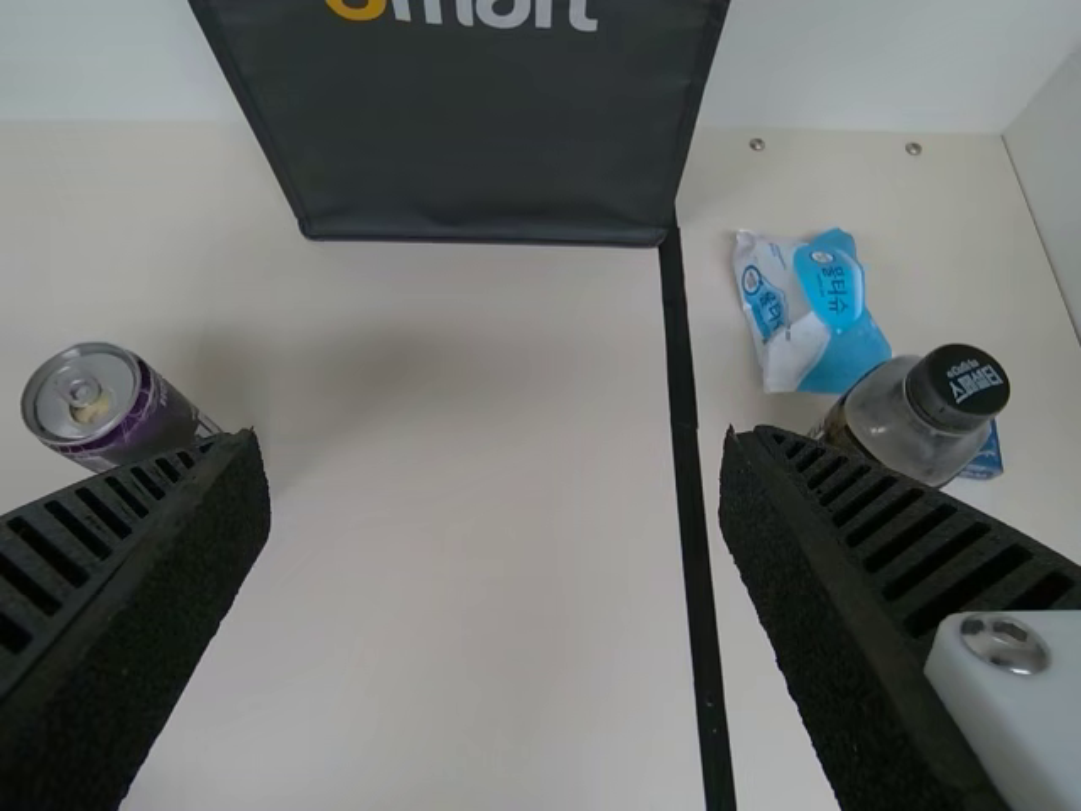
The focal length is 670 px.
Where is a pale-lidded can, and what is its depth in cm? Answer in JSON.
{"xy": [98, 406], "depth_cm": 30.7}
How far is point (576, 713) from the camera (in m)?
0.393
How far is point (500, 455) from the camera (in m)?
0.460
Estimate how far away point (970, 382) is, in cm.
30.2
